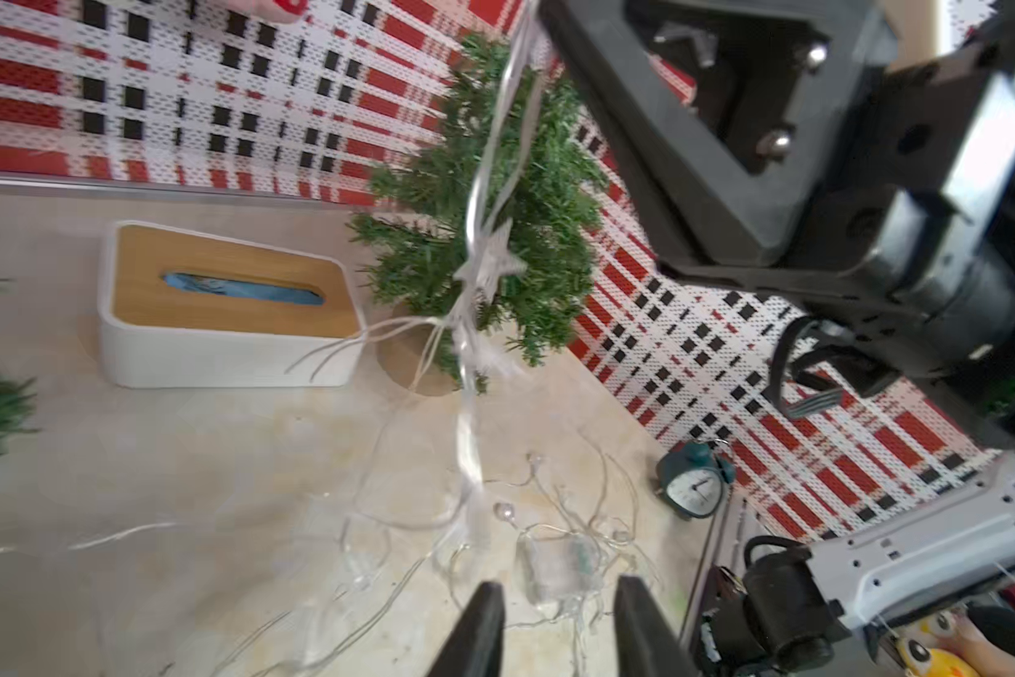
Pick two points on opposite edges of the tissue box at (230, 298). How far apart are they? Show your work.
Physical span ≈ 13.2 cm
Opposite edges: (230, 239), (230, 387)
Apparent span = 387 − 239 = 148 px
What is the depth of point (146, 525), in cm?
27.1
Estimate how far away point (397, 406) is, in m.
0.449
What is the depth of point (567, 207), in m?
0.384
